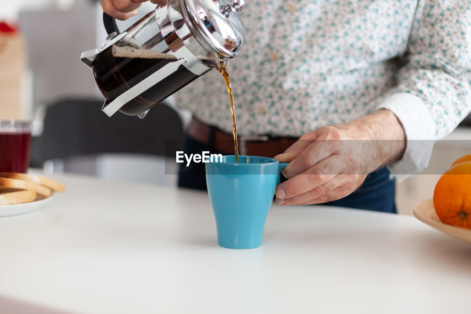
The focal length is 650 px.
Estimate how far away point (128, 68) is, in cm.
74.6
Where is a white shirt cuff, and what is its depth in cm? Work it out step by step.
Location: (413, 132)
Endpoints: (406, 92), (415, 173)
Size in pixels = sqrt((415 - 406)**2 + (173 - 92)**2) = 81 px
True size ~ 11.1 cm
Distance from the camera = focal length * true size / size in pixels = 650 * 11.1 / 81 = 89.1 cm
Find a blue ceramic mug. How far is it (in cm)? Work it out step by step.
Location: (242, 197)
Endpoints: (235, 247), (247, 156)
Size in pixels = sqrt((247 - 235)**2 + (247 - 156)**2) = 92 px
True size ~ 10.4 cm
Distance from the camera = focal length * true size / size in pixels = 650 * 10.4 / 92 = 73.5 cm
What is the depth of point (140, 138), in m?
1.44
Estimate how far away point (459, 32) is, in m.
0.91
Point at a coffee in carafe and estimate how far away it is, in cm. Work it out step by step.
Location: (135, 71)
Endpoints: (92, 67), (197, 77)
Size in pixels = sqrt((197 - 92)**2 + (77 - 67)**2) = 105 px
True size ~ 12.3 cm
Distance from the camera = focal length * true size / size in pixels = 650 * 12.3 / 105 = 76.1 cm
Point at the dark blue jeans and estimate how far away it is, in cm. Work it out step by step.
Location: (359, 198)
Endpoints: (181, 164), (393, 196)
Size in pixels = sqrt((393 - 181)**2 + (196 - 164)**2) = 214 px
True size ~ 35.2 cm
Distance from the camera = focal length * true size / size in pixels = 650 * 35.2 / 214 = 106.9 cm
